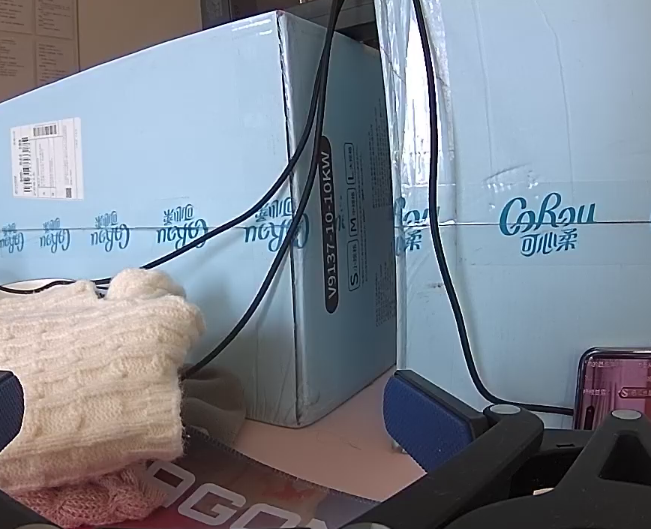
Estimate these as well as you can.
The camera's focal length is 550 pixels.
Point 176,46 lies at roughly 375 mm from the camera.
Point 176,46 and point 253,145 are 103 mm apart.
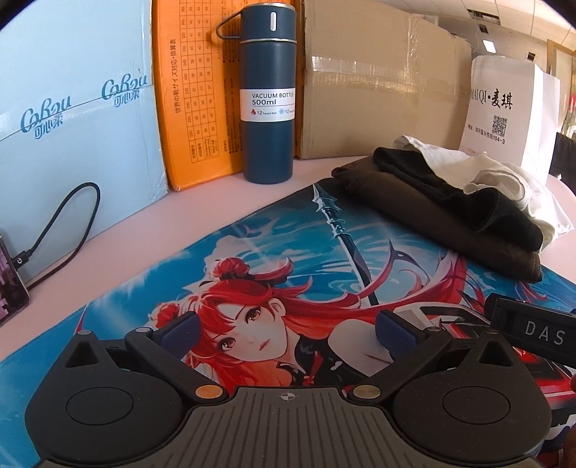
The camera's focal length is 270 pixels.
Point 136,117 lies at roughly 225 mm from the camera.
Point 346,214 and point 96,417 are 257 mm apart.
